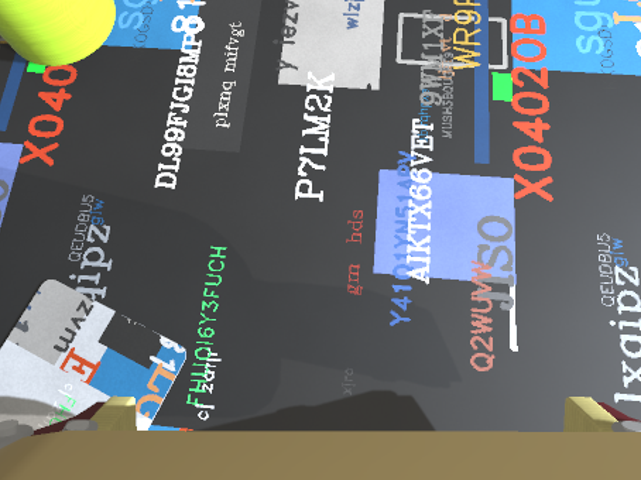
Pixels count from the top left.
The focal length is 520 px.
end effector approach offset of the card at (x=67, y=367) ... 3.2 centimetres.
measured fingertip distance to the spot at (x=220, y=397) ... 4.7 centimetres.
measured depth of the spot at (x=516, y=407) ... 15.2 centimetres.
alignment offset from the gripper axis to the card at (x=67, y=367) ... 8.5 centimetres to the left, then 0.2 centimetres up.
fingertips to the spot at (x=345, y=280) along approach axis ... 4.1 centimetres.
